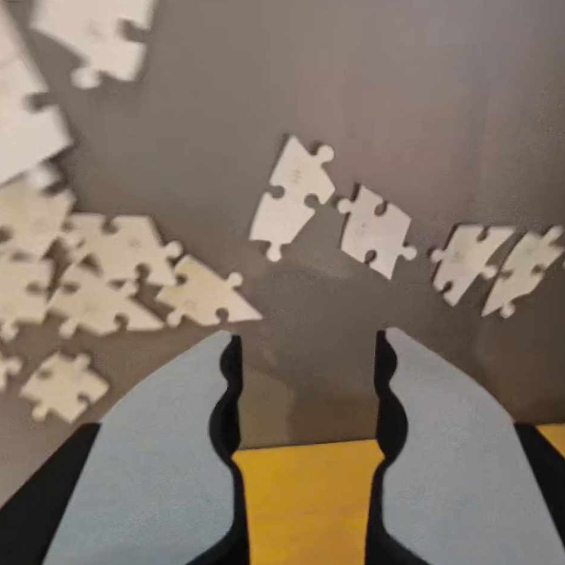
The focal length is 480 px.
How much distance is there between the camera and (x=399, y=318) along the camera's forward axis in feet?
0.747

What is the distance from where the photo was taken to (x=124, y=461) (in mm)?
81

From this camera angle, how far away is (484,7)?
6.88 inches

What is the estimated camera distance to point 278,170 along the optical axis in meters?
0.187

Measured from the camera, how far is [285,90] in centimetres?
17.8

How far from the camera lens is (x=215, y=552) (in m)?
0.063

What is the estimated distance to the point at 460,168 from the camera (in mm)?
199

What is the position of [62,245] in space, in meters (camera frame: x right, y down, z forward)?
(-0.079, -0.010, 0.188)

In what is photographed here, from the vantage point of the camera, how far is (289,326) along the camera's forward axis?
0.220 m

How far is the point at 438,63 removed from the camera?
0.180 m
